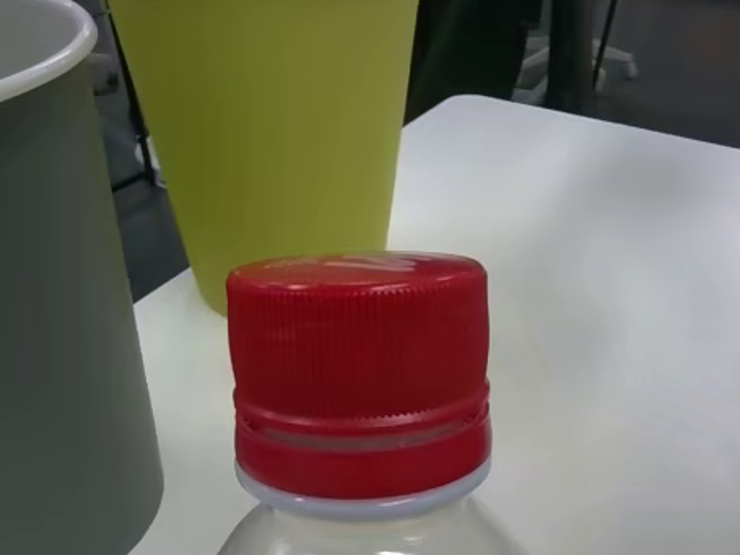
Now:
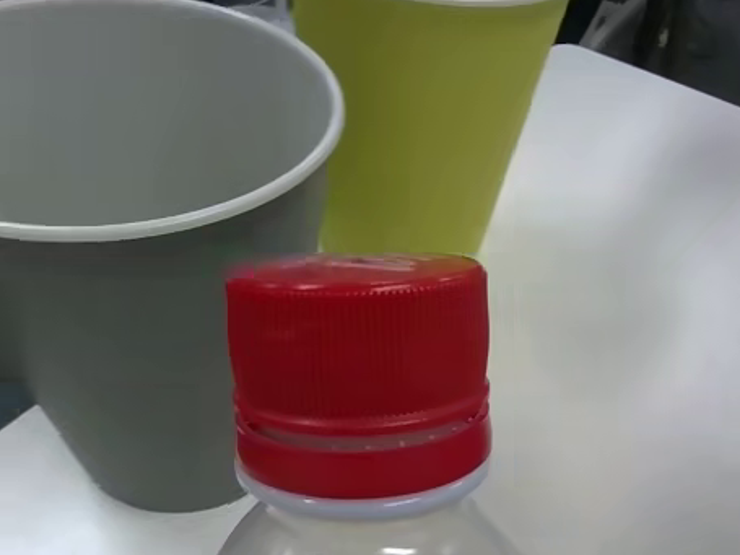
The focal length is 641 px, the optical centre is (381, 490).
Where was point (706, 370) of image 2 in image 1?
[654, 375]
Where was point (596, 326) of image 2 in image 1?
[521, 343]
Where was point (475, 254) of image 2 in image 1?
hidden
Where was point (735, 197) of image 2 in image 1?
[658, 207]
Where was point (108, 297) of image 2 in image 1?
out of view
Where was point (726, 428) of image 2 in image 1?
[687, 436]
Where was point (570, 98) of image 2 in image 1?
[474, 137]
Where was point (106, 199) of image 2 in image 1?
out of view
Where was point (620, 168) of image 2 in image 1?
[532, 192]
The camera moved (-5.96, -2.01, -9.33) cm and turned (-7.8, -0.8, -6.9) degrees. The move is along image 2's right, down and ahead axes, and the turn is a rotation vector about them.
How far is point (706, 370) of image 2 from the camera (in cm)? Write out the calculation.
In image 1: (654, 375)
Lens distortion: small
Corrected for the turn = (654, 375) rotated by (7.8, 0.8, 6.9) degrees = (691, 317)
Disparity in y = 317 - 370 = -53 px
Pixels from centre = 317 - 490 = -173 px
Depth = (focal length * move down - pixels from centre * move ahead) / disparity = (641 * (-2.01) - (-173) * (-9.33)) / (-53) = (-1288.41 - 1614.09) / (-53) = -2902.5 / (-53) = 54.8 cm
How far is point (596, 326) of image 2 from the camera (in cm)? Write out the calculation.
In image 1: (521, 343)
Lens distortion: small
Corrected for the turn = (521, 343) rotated by (7.8, 0.8, 6.9) degrees = (559, 267)
Disparity in y = 267 - 326 = -59 px
Pixels from centre = 267 - 490 = -223 px
Depth = (focal length * move down - pixels from centre * move ahead) / disparity = (641 * (-2.01) - (-223) * (-9.33)) / (-59) = (-1288.41 - 2080.59) / (-59) = -3369 / (-59) = 57.1 cm
